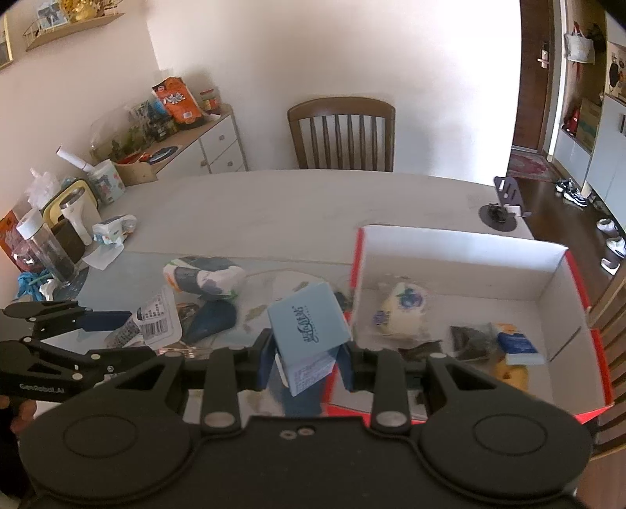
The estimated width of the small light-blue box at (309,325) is 3cm.
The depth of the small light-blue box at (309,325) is 12cm.
